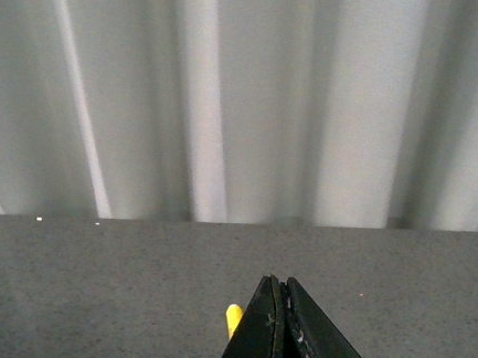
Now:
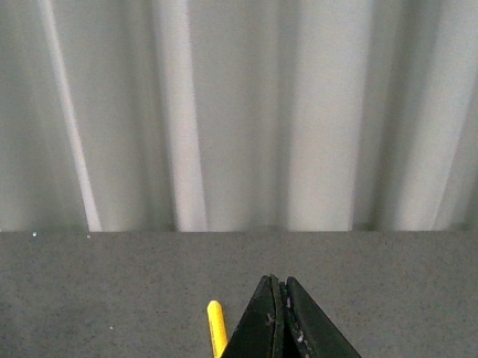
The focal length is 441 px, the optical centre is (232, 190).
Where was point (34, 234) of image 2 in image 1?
[39, 219]
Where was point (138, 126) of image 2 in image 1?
[154, 105]
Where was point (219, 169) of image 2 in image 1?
[242, 156]
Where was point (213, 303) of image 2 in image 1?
[233, 307]
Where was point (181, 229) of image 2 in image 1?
[198, 219]
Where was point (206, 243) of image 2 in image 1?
[226, 236]
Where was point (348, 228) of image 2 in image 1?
[382, 225]
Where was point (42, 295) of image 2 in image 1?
[45, 289]
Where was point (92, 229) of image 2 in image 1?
[101, 215]
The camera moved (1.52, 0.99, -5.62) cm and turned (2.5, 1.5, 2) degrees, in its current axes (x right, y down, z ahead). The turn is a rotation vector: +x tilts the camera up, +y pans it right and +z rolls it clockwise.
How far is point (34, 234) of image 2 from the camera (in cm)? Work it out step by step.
In image 1: (39, 219)
Lens distortion: small
With the camera's turn undone = (39, 219) rotated by (-2.5, -1.5, -2) degrees = (26, 246)
Shift in y = 246 - 234 = 12 px
Pixels from centre = 246 - 190 = 56 px
Depth = (focal length * move down - pixels from centre * move ahead) / shift = (441 * 0.99 - 56 * (-5.62)) / 12 = (436.59 - (-314.72)) / 12 = 751.31 / 12 = 62.6 cm
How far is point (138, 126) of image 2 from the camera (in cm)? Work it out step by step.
In image 1: (154, 105)
Lens distortion: small
With the camera's turn undone = (154, 105) rotated by (-2.5, -1.5, -2) degrees = (140, 127)
Shift in x = 140 - 138 = 2 px, too small to triangulate
Depth: about 59.8 cm
